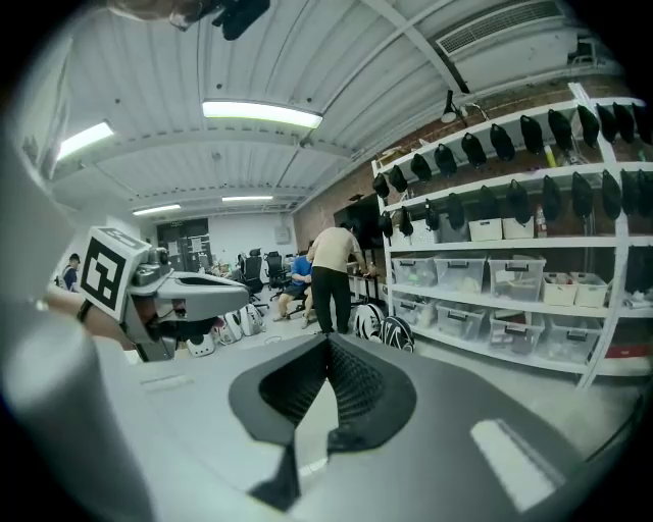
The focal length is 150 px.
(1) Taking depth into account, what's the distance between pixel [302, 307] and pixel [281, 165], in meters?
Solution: I get 2.78m.
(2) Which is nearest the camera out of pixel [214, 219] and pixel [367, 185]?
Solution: Pixel [367, 185], I think.
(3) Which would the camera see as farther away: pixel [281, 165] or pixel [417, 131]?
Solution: Looks like pixel [281, 165].
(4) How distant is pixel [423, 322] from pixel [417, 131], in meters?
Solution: roughly 2.28m
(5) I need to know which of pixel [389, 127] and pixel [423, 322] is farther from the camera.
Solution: Pixel [389, 127], I'd say.
